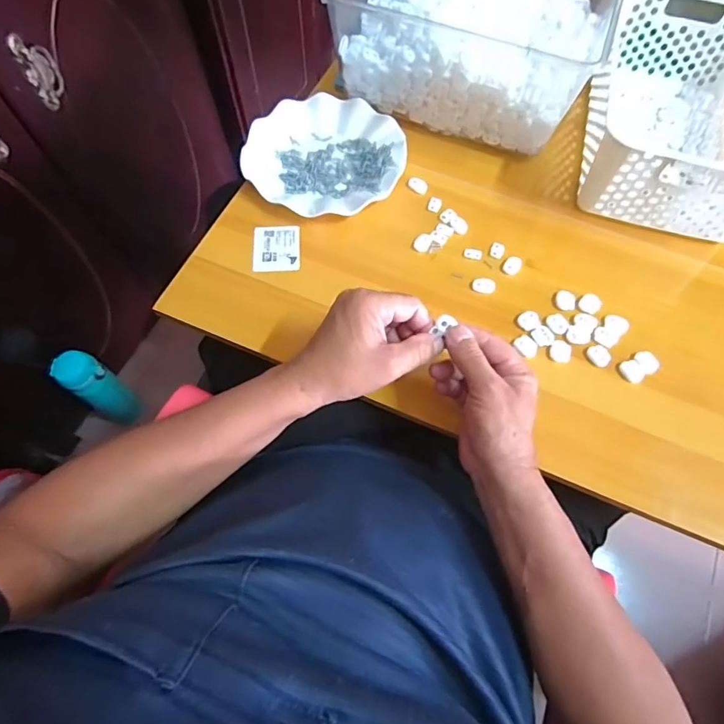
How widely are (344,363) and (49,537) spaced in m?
0.225

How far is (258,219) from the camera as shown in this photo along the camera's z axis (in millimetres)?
535

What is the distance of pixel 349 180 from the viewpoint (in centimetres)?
55.5

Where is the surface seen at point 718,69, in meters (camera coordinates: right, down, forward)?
(0.467, -0.383, 0.602)

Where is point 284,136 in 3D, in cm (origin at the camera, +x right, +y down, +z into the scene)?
(-9.5, -27.5, 57.8)

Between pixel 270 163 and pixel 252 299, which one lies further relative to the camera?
pixel 270 163

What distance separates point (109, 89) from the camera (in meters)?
0.691

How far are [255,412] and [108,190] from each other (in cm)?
60.1

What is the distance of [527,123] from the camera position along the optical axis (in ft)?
1.734

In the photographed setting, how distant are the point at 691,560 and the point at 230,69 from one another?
1.243 meters

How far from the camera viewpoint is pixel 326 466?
404 millimetres

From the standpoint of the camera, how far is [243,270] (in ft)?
1.668

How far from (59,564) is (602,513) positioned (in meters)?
0.472

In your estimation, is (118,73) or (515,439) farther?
(118,73)

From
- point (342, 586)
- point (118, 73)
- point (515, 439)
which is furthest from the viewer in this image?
point (118, 73)

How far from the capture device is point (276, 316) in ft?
1.604

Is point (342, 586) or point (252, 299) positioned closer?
point (342, 586)

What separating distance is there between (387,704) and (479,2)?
2.163 ft

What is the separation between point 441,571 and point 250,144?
495 millimetres

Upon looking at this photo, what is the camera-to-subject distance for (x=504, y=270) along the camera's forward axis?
511mm

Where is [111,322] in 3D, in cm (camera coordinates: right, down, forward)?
(-44.7, -7.1, 86.5)

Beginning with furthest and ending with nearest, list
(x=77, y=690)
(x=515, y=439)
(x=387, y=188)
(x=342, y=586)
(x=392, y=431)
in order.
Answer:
(x=387, y=188) > (x=392, y=431) > (x=515, y=439) > (x=342, y=586) > (x=77, y=690)

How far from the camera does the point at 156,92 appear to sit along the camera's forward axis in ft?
2.518
